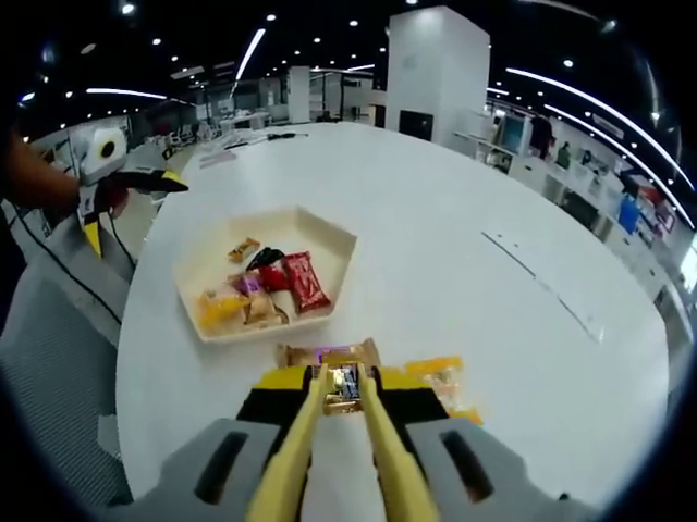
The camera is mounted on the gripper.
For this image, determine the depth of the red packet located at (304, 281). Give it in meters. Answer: 0.232 meters
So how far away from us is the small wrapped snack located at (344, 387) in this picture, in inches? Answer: 4.5 inches
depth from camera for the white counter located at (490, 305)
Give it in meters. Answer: 0.234 meters
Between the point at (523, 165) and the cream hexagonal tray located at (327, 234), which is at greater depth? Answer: the point at (523, 165)
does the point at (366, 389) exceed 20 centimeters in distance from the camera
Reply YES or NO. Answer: NO
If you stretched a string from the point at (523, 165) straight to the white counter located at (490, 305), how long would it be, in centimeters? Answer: 215.1 centimeters
